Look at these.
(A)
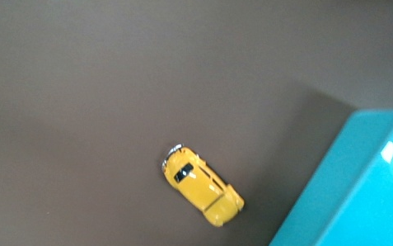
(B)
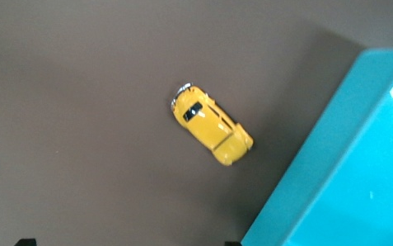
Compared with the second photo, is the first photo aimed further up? yes
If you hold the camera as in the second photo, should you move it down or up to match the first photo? up
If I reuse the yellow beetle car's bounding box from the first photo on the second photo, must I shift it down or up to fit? up
